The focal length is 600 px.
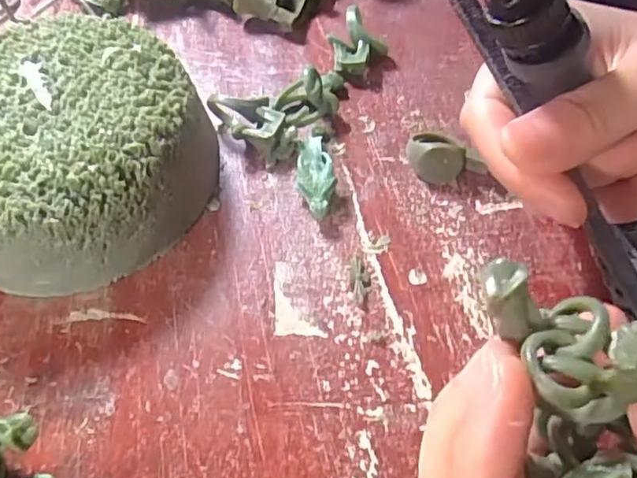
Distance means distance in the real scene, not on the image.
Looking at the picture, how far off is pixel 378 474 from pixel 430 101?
0.528 ft

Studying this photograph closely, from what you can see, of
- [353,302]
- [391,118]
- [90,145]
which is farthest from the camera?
[391,118]

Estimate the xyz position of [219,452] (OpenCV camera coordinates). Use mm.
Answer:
(-32, 68, 201)

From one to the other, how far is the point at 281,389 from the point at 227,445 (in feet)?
0.080

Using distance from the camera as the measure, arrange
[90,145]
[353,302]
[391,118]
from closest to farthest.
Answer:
[90,145] → [353,302] → [391,118]

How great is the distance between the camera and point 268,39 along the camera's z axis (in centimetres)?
29.3

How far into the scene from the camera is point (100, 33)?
22.9 cm

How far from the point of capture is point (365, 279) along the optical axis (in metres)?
0.230

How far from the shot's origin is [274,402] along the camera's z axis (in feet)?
0.685

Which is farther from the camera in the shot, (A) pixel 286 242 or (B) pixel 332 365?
(A) pixel 286 242

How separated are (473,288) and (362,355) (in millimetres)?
50

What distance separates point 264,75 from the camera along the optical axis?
11.15 inches

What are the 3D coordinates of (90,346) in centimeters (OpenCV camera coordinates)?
(-8.0, 3.7, 21.7)

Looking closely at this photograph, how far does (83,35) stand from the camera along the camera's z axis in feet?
0.750

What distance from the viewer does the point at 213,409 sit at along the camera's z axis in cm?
20.7

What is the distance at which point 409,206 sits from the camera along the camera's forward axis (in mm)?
247

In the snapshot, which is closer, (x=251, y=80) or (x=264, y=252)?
(x=264, y=252)

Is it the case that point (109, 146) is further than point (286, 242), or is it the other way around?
point (286, 242)

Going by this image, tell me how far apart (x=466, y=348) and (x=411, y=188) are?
0.228ft

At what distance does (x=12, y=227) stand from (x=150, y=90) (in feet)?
0.219

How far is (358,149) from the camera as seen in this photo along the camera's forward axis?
26.0 centimetres

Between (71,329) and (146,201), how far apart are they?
0.178 ft

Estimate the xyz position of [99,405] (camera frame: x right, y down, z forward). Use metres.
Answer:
(-0.073, 0.055, 0.208)
